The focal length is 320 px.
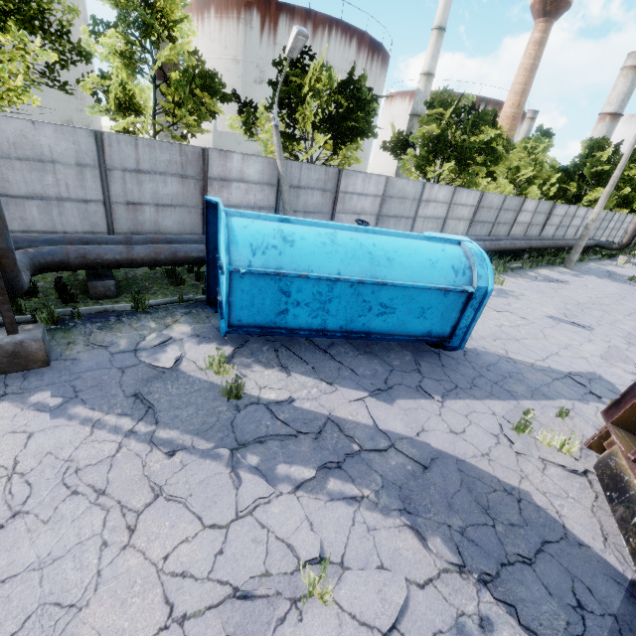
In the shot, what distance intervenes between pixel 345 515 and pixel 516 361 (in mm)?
6819

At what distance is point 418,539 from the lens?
3.97 metres

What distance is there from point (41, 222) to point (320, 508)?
1057cm

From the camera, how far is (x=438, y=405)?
636 cm

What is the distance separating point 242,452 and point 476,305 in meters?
5.69

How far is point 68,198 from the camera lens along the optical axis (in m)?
9.04

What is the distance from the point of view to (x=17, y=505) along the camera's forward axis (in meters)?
3.61

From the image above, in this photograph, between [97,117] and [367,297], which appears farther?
[97,117]

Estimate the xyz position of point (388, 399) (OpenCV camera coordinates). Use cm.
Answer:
(138, 162, 628)

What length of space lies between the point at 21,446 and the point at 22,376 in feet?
5.50

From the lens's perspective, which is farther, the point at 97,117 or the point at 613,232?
the point at 97,117

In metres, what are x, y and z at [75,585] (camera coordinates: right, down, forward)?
(-2.35, 2.59, 3.07)

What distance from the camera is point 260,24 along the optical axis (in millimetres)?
66438

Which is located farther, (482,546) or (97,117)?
(97,117)

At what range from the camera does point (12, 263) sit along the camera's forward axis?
5.40 meters

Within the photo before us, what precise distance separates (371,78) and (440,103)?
76.2 meters

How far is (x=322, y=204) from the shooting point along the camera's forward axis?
13992 millimetres

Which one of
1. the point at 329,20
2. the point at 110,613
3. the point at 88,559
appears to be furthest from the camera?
the point at 329,20

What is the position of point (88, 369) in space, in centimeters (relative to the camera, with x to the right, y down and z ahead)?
(-414, 92, 574)

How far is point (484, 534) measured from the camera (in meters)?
4.16

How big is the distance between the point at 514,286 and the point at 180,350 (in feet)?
49.7

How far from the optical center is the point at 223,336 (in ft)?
22.5

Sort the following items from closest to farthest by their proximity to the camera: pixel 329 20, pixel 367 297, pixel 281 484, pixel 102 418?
pixel 281 484, pixel 102 418, pixel 367 297, pixel 329 20
